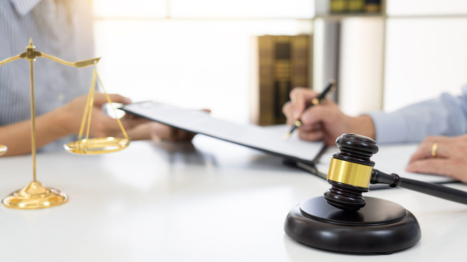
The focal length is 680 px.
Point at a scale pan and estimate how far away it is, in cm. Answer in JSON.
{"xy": [97, 145], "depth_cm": 80.5}
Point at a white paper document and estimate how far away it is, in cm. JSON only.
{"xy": [229, 131], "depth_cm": 90.2}
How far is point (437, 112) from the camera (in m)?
1.058
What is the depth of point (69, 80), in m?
1.253
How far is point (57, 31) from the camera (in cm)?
122.4
